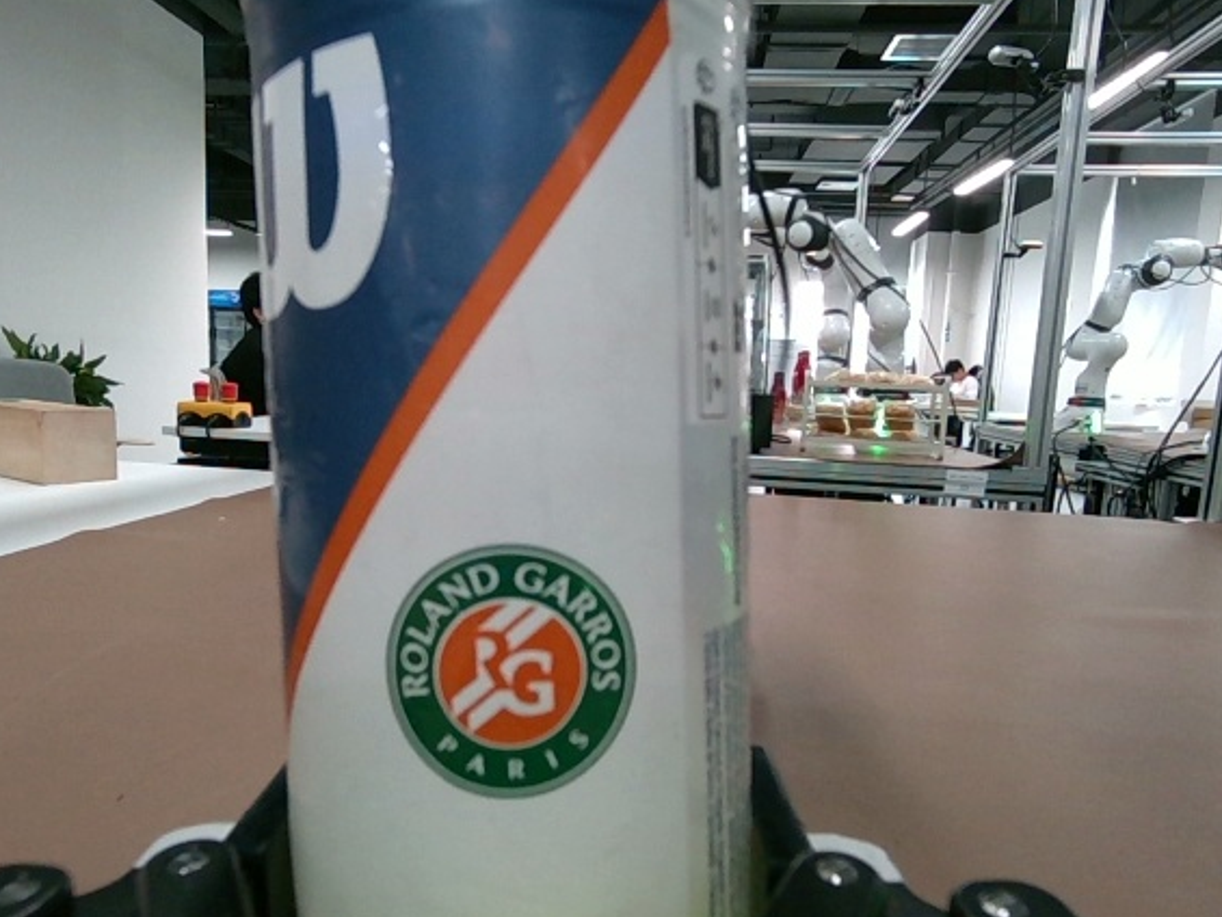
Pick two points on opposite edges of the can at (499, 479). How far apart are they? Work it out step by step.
Physical span ≈ 6.0 cm
Endpoints: (275, 481), (747, 478)
Span in pixels = √((747 − 275)² + (481 − 478)²) = 472 px
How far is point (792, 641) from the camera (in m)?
0.519
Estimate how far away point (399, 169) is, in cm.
9.0
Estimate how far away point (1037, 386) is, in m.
1.735
